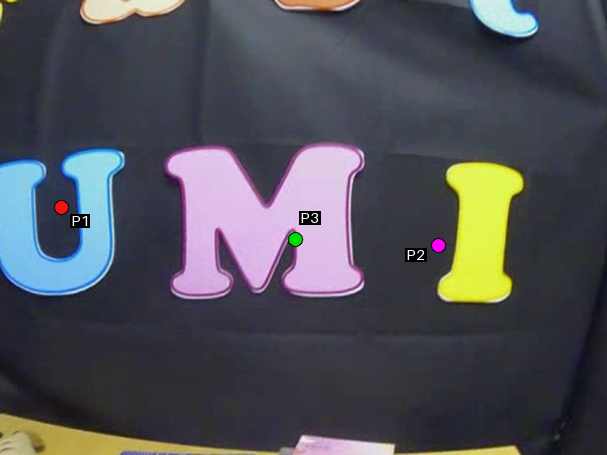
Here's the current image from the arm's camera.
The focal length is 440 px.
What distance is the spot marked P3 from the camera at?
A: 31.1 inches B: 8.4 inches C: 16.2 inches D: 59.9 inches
A
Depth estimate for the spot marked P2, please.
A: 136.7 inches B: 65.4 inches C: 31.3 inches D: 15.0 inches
C
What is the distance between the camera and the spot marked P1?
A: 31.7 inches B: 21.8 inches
A
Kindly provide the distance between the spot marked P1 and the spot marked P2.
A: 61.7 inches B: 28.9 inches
B
